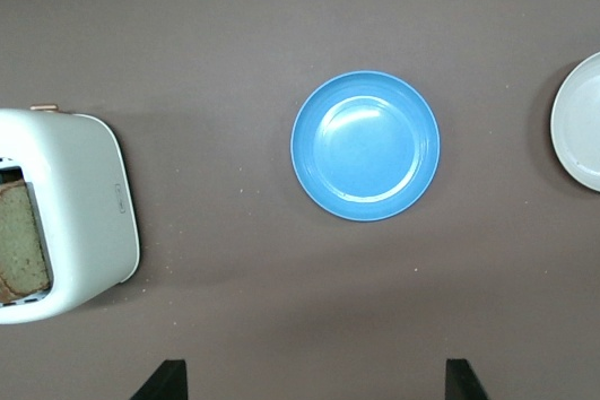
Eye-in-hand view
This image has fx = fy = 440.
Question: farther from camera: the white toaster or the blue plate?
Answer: the blue plate

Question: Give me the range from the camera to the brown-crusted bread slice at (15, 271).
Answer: 0.406 meters

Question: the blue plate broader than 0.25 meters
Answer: no

